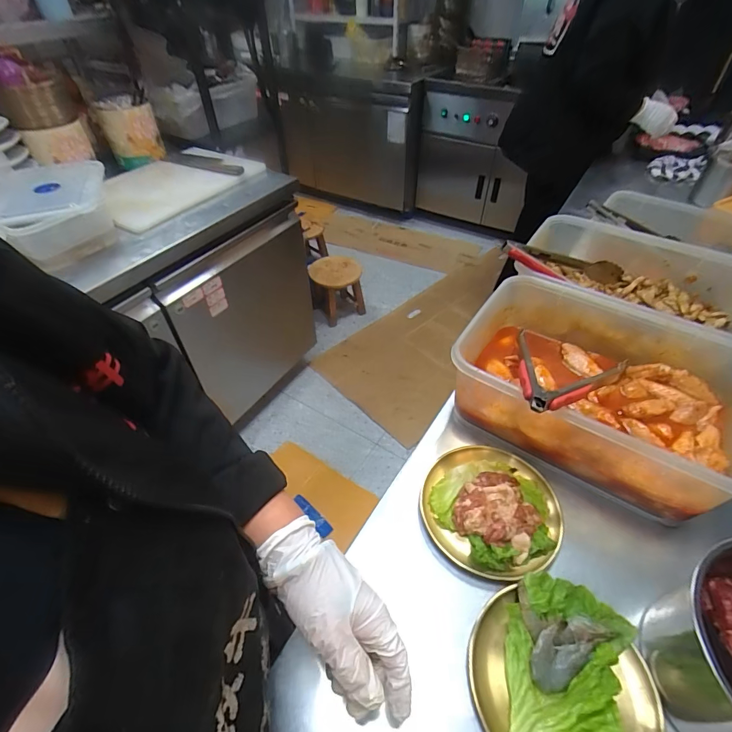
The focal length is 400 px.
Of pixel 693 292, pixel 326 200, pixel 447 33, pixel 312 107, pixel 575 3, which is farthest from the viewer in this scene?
pixel 326 200

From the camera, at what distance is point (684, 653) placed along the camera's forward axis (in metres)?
0.365

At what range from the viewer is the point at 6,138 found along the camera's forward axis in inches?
40.08

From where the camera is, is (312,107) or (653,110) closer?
(653,110)

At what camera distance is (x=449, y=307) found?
1940mm

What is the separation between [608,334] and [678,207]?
0.449m

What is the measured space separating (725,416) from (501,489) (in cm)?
31.3

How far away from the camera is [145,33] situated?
139.2 centimetres

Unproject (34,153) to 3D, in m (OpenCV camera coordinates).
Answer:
(-0.875, -0.559, 1.063)

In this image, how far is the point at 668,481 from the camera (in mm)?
449

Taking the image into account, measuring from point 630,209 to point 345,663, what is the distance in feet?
3.240

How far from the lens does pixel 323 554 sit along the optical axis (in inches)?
12.12

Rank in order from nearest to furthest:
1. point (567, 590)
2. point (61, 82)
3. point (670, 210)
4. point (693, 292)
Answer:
point (567, 590), point (693, 292), point (670, 210), point (61, 82)

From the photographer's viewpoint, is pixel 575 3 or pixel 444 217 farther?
pixel 444 217

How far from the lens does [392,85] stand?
1802 millimetres

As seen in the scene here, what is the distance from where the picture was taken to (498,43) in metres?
1.728

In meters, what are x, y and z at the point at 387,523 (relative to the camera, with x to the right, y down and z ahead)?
(0.054, 0.398, 1.021)

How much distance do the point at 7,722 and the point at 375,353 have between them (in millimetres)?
1683

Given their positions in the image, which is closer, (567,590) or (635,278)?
(567,590)

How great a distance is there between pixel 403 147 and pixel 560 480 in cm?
201.0

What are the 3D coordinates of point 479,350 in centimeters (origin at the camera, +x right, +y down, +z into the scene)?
(18.5, -2.6, 65.9)

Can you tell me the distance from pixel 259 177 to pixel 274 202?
0.343 feet

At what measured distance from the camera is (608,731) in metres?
0.351
